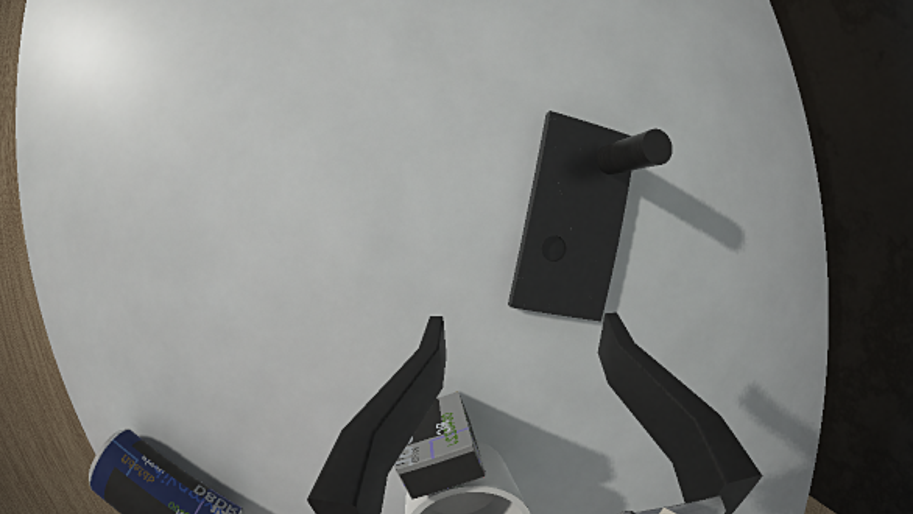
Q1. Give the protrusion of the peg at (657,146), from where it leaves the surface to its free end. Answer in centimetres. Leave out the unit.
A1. 6.2

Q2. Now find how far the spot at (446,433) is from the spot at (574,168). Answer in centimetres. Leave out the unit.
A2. 18.7

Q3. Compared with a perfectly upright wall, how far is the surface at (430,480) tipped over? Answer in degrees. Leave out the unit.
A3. 90

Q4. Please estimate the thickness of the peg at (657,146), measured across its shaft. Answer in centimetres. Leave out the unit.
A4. 2.1

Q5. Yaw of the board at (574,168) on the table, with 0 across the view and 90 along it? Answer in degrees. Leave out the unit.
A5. 79

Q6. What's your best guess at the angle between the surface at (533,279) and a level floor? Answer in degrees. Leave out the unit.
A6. 0

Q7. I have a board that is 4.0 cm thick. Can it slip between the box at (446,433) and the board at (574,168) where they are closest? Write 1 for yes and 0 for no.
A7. 1

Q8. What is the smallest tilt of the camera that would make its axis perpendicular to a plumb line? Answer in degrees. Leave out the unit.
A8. 82

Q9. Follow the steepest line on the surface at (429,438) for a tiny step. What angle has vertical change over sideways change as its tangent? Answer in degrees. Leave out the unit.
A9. 90

